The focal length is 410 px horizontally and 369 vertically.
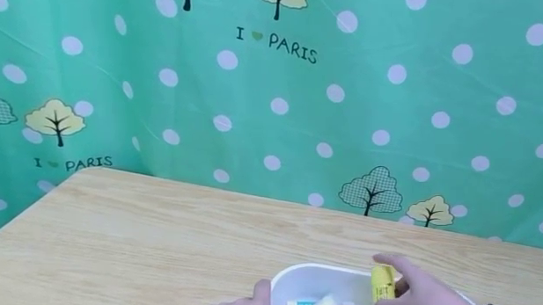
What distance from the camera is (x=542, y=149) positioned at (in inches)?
20.79

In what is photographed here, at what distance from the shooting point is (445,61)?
522 millimetres

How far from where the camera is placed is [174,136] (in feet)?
2.20

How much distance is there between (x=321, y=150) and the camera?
62.5cm

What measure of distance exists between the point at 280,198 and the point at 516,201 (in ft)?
1.25

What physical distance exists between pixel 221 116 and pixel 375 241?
307mm

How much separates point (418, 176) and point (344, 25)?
0.871 feet

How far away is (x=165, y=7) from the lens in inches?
22.75

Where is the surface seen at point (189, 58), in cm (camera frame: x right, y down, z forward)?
(-10.6, -13.8, 60.6)

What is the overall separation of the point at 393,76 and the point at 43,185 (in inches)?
22.82

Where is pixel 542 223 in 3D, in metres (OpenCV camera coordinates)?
(0.443, 0.126, 0.595)

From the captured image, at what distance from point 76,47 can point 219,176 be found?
0.27 m

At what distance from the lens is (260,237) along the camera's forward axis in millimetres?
597

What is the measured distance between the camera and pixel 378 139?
1.942 ft

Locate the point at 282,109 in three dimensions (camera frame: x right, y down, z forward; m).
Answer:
(0.018, -0.068, 0.617)

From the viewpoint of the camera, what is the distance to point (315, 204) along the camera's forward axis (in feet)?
2.20

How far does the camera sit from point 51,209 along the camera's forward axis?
0.62m

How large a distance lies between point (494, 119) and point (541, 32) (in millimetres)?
131
